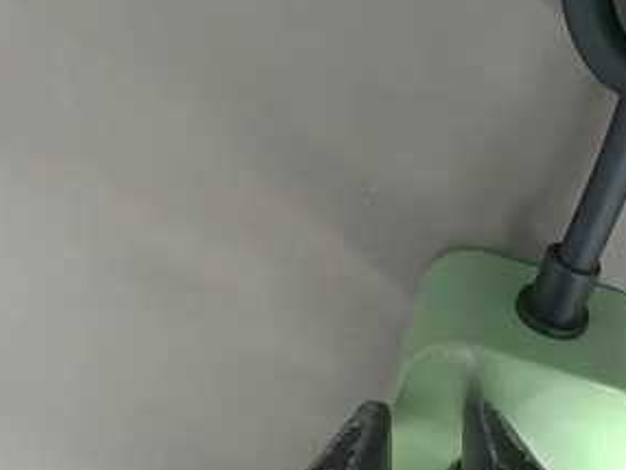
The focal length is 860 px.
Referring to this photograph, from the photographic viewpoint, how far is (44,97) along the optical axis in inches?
6.36

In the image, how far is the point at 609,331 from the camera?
0.14 metres

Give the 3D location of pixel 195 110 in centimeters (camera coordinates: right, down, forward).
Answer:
(-2.0, -2.1, 15.5)

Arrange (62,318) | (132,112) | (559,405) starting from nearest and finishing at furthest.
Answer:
(559,405)
(132,112)
(62,318)

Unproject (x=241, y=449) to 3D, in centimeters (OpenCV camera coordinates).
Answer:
(-1.6, 5.0, 20.3)

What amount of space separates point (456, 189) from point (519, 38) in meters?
0.03

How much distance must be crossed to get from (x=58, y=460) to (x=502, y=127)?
14.3cm

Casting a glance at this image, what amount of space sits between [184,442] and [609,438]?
106mm

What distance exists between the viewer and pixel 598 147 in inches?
5.51

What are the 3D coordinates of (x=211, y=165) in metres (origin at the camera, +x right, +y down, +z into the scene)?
(-0.018, -0.012, 0.161)

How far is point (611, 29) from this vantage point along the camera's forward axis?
0.11 meters

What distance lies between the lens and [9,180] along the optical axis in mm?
174

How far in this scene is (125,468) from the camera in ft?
0.71

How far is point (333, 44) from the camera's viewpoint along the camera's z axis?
0.466ft

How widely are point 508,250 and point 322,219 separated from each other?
35 millimetres

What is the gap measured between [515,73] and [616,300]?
1.80 inches

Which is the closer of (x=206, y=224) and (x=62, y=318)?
(x=206, y=224)

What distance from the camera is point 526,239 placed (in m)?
0.15

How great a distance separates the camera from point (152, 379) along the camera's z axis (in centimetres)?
19.6

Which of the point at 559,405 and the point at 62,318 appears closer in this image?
the point at 559,405

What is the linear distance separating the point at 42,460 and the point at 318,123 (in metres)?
0.12

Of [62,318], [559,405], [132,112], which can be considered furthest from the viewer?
[62,318]

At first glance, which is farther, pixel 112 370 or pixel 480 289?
pixel 112 370
